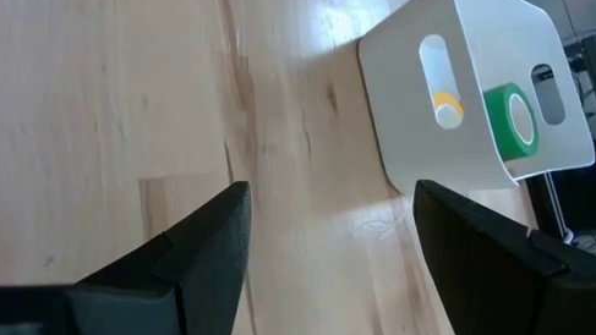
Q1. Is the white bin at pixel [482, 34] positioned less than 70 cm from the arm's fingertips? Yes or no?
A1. Yes

